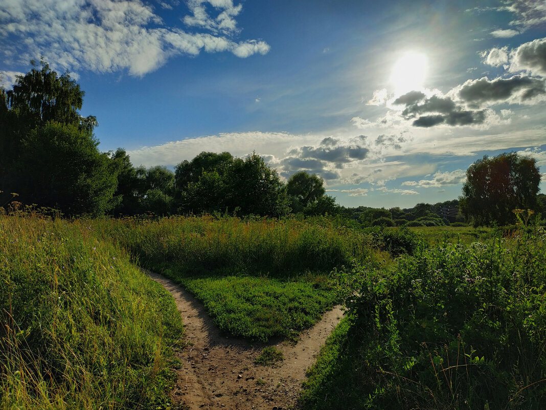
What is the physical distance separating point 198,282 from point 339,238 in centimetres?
499

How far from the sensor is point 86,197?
2609 centimetres

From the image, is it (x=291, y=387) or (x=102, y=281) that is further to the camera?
(x=102, y=281)

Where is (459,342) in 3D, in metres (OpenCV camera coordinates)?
(1.83, 1.35, 2.89)

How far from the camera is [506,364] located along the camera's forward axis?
2977 mm

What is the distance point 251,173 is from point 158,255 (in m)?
10.9

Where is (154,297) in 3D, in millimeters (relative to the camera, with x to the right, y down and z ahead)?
(-2486, 1933, 6191)

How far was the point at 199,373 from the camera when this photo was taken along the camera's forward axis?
13.7ft

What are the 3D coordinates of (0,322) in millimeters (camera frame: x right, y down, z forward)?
(-3788, 1633, 4094)

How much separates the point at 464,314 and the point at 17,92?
39.4 metres

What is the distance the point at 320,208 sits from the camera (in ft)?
83.0

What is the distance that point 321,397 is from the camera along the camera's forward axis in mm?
3561

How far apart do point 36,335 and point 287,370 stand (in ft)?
11.1

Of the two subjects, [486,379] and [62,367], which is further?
[62,367]

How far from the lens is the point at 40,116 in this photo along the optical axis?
29.8 metres

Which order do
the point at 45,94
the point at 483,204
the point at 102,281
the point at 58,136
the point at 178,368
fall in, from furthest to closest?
1. the point at 483,204
2. the point at 45,94
3. the point at 58,136
4. the point at 102,281
5. the point at 178,368

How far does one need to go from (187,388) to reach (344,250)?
7.14 m

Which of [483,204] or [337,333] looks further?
[483,204]

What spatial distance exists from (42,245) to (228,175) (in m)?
16.7

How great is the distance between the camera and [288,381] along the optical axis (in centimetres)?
398

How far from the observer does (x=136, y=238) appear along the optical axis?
39.4 ft

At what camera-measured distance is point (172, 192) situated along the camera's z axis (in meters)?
47.7

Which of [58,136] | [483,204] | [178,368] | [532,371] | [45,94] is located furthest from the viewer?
[483,204]
